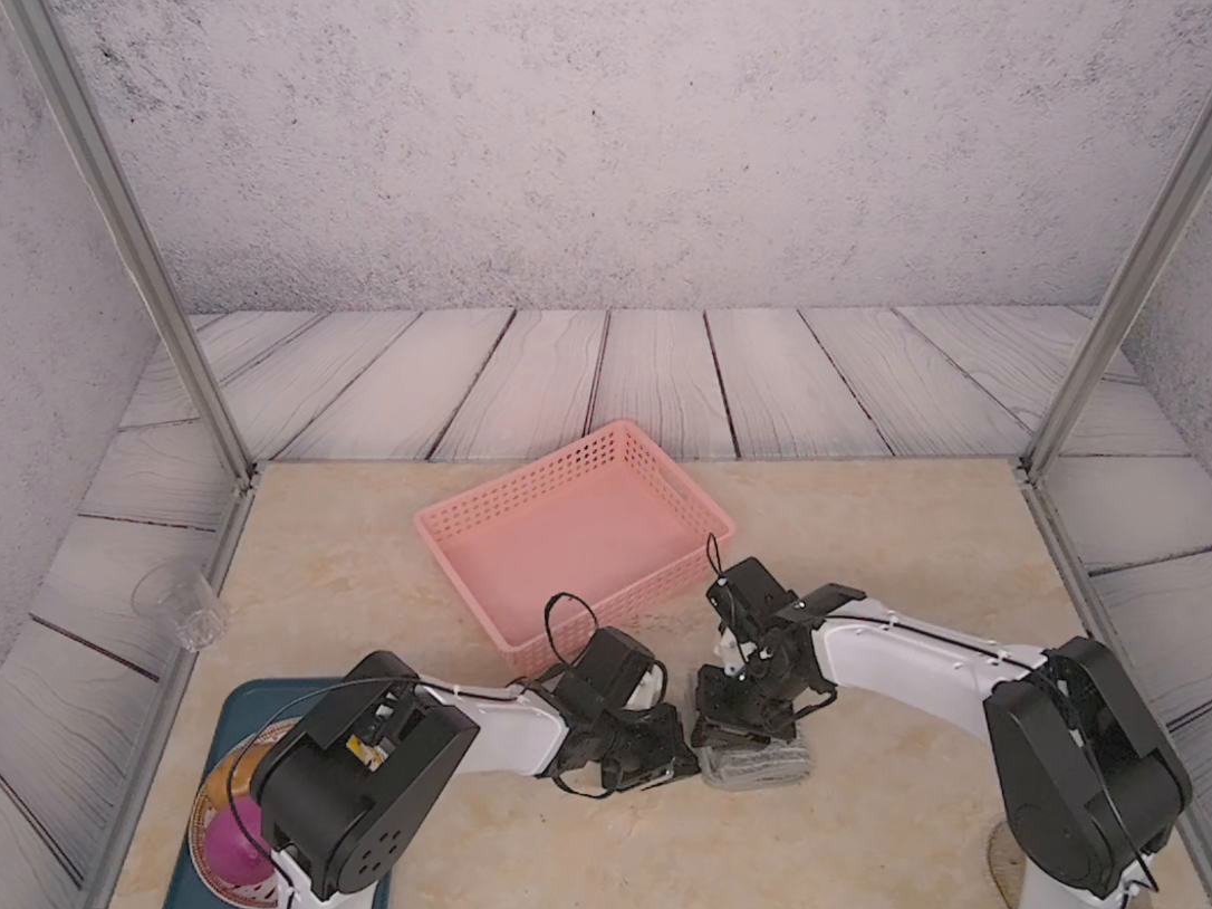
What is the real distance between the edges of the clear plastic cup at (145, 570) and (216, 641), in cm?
11.9
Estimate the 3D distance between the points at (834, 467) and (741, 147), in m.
0.500
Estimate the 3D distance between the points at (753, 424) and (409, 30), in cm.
66.5
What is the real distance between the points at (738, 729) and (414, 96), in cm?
73.5
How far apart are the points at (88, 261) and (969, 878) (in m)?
1.138
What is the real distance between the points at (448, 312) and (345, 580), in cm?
37.5
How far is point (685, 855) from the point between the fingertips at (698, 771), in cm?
9.1
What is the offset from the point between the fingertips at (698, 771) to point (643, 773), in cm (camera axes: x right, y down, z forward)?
-6.4, -2.0, -7.6
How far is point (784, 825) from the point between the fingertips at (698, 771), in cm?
10.5
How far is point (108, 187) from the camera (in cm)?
92.4
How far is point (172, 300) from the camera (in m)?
1.045
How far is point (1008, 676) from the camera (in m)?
0.535
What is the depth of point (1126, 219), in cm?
98.8
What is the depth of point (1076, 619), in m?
1.065
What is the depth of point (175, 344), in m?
1.077
